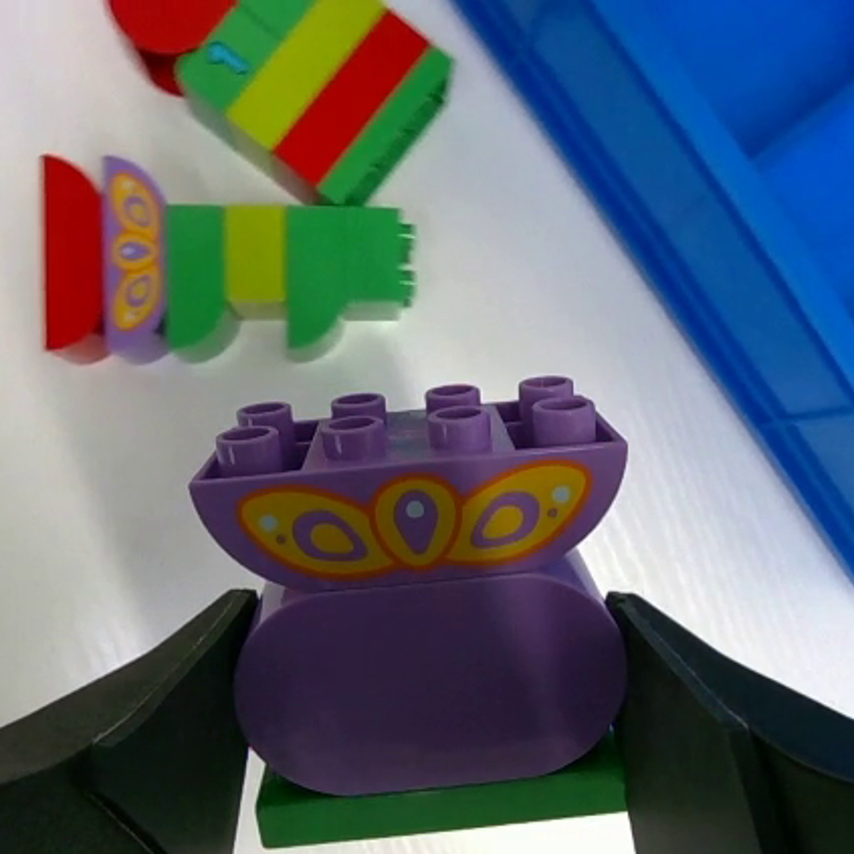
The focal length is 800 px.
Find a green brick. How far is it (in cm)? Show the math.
Location: (297, 816)
Edges: (256, 812), (622, 773)
Size in the image = sqrt((622 - 256)**2 + (812 - 773)**2) = 368 px
True size ~ 6.0 cm
Depth = focal length * true size / size in the image = 800 * 6.0 / 368 = 13.0 cm
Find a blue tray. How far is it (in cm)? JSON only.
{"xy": [840, 180], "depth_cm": 30.6}
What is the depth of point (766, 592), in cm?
30.9
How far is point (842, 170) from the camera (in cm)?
30.6
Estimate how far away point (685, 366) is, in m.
0.305
